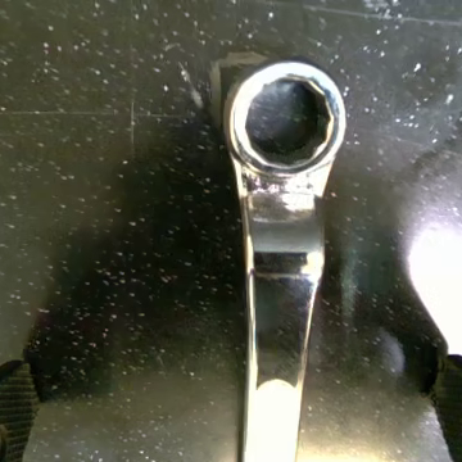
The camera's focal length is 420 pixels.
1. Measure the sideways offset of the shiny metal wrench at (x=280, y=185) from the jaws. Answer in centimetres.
right by 1.0 cm
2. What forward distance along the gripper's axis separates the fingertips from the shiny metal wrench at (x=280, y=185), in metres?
0.010 m
